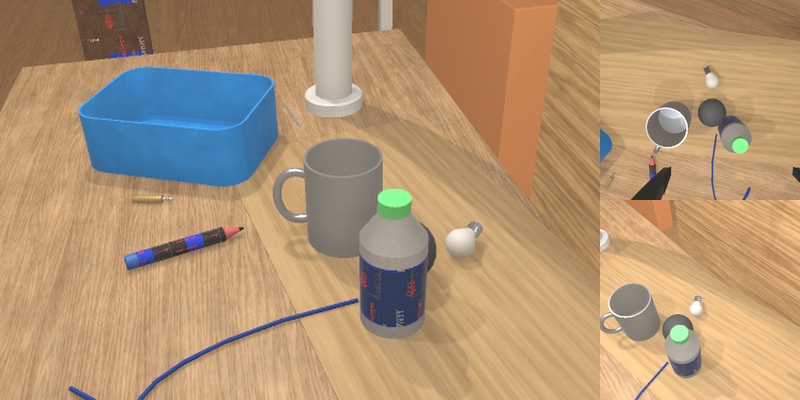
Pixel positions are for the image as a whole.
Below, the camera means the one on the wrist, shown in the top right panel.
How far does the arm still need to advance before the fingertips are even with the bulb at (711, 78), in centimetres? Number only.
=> 32.5
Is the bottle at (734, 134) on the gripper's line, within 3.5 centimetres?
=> nope
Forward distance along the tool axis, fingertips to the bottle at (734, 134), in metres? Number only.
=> 0.238
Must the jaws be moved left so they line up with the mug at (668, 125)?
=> yep
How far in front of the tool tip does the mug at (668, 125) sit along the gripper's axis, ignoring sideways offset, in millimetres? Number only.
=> 354
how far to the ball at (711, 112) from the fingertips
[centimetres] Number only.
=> 29.1
